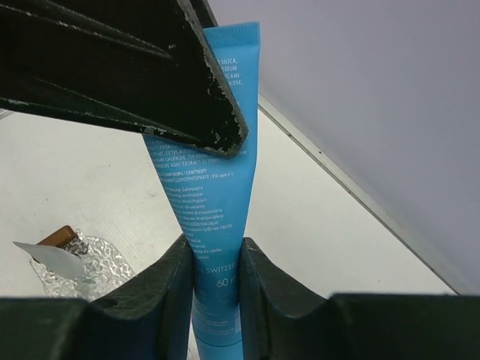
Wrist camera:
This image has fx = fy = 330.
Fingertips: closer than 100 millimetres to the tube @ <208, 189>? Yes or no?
Yes.

